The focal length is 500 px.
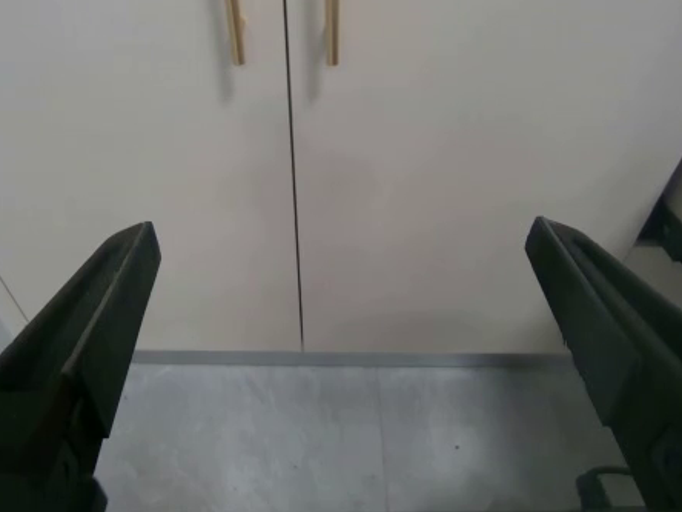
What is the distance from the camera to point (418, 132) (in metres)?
0.506

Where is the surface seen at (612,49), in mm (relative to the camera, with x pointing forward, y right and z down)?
(459, 240, -183)

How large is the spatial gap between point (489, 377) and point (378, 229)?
0.412 metres

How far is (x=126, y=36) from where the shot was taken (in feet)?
1.375

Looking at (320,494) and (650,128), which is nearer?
(650,128)

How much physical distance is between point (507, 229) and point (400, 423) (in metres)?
0.370

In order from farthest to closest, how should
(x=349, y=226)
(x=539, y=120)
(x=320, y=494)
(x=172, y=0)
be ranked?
(x=320, y=494) → (x=349, y=226) → (x=539, y=120) → (x=172, y=0)

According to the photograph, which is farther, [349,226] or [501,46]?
[349,226]

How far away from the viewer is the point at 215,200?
0.548 metres

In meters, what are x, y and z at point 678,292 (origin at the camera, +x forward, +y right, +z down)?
(0.662, 0.430, 0.047)

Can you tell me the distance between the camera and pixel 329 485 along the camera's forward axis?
2.395 ft

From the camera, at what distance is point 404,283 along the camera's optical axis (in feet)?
2.159

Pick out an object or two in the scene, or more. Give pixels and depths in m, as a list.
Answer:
- cabinet doors [278, 145]: 0.505 m

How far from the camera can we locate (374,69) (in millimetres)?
457

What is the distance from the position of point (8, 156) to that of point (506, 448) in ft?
2.532

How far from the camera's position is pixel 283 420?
792 millimetres

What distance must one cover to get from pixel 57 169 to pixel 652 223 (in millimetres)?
672

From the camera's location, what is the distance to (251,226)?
576mm
